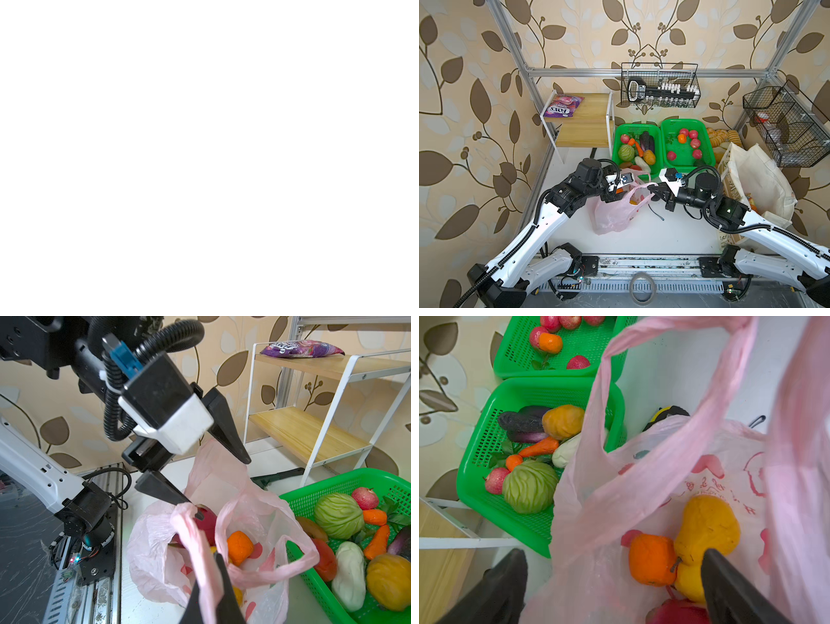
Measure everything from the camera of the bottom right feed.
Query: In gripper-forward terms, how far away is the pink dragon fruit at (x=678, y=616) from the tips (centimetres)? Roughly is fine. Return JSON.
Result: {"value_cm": 6}
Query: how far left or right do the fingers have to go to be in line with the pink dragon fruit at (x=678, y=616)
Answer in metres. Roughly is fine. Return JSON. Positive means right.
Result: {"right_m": 0.07}
